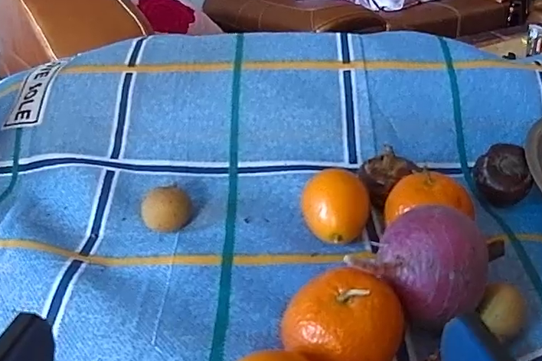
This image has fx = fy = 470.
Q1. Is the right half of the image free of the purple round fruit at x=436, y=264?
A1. no

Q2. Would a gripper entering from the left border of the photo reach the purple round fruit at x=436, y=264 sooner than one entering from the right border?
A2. no

